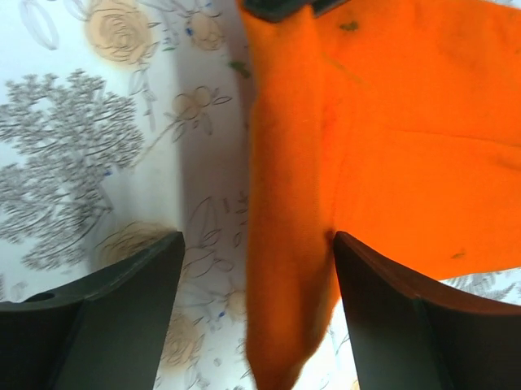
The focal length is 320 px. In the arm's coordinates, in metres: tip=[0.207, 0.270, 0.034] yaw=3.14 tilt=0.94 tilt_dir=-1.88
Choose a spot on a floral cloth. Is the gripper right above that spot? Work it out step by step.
Floral cloth: pixel (127, 93)
Spot straight below the gripper: (257, 239)
Offset right in the image ≈ -0.057 m
Offset up in the image ≈ 0.067 m
Image right, in the arm's axes = (cos(yaw), sin(yaw)) = (cos(3.14), sin(3.14)) = (-1.000, 0.002)
Image up, in the arm's axes = (-sin(yaw), cos(yaw)) = (-0.002, -1.000)
Move = offset right · image right + offset up · image up = -0.057 · (-1.000, 0.002) + 0.067 · (-0.002, -1.000) = (0.057, -0.067) m
Target = tip + move = (0.207, 0.270) + (0.057, -0.067) = (0.264, 0.203) m
Distance to move = √(0.057² + (-0.067)²) = 0.088 m
Lined up (within 0.02 m)? 0.088 ≥ 0.02, so no
